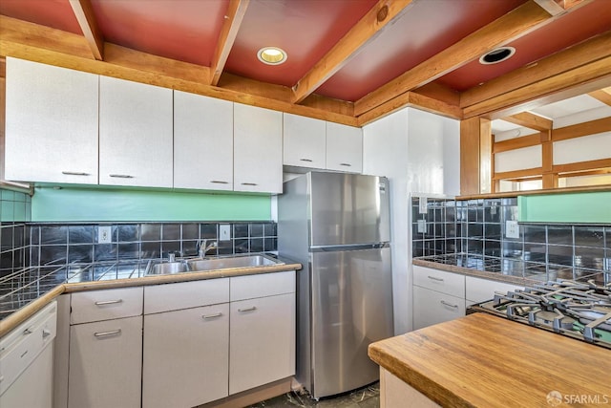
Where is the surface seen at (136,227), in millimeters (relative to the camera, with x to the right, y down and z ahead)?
(-1209, 171, 1913)

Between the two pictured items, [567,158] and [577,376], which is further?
[567,158]

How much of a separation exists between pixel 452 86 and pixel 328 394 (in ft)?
8.42

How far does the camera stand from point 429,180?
86.8 inches

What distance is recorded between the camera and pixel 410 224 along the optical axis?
2.07 meters

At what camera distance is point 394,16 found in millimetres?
1244

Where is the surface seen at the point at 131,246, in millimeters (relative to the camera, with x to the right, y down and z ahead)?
(-1235, 305, 1891)

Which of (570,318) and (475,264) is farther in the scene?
(475,264)

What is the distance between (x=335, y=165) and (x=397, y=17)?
4.13 feet

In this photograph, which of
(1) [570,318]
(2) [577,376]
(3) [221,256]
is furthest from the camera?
(3) [221,256]

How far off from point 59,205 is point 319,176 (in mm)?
1706

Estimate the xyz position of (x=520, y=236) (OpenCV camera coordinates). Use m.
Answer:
(1.62, 0.24, 2.01)

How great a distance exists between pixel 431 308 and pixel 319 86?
72.9 inches

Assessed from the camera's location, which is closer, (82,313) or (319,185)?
(82,313)

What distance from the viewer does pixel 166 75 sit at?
1.80 metres

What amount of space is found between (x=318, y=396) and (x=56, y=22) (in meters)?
2.75

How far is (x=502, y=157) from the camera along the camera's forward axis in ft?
14.9

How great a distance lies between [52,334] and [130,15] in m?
1.64

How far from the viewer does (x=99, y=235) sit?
1810mm

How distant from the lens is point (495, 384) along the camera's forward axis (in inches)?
19.4

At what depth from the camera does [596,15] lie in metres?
1.38

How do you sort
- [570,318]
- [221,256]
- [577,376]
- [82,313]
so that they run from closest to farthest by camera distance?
[577,376] < [570,318] < [82,313] < [221,256]

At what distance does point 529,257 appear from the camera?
76.2 inches
